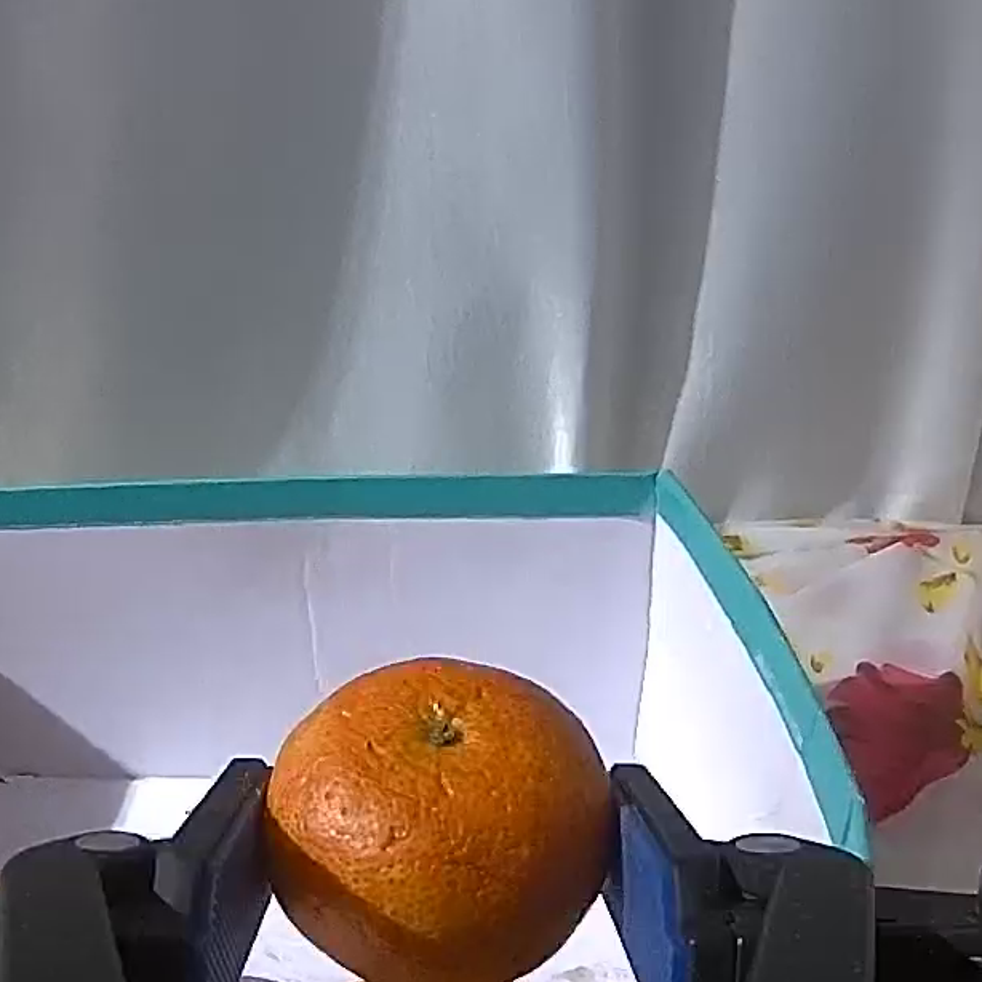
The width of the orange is 4 cm.
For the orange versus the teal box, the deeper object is the teal box.
